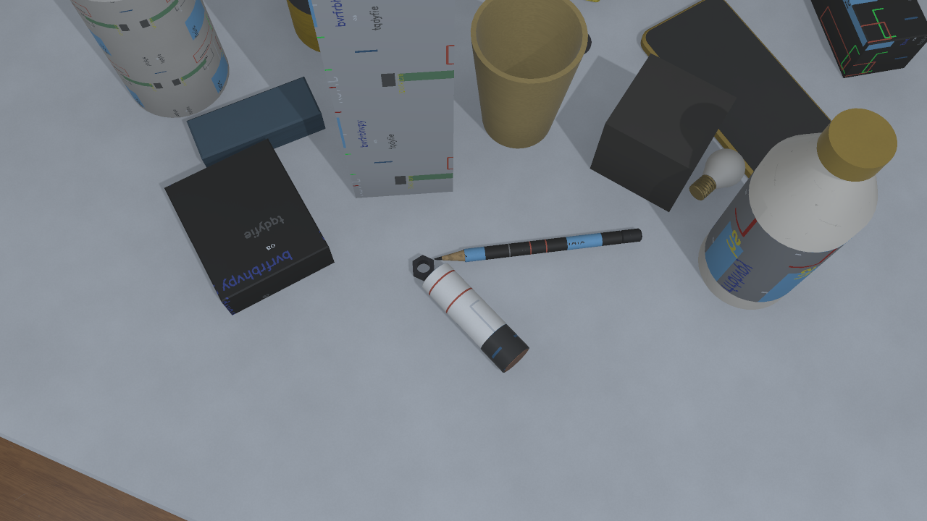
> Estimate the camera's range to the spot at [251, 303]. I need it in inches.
19.7
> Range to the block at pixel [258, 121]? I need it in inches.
20.6
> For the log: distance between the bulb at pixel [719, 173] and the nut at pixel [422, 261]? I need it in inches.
7.5
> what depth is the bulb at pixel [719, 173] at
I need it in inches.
20.4
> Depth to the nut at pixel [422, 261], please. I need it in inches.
20.1
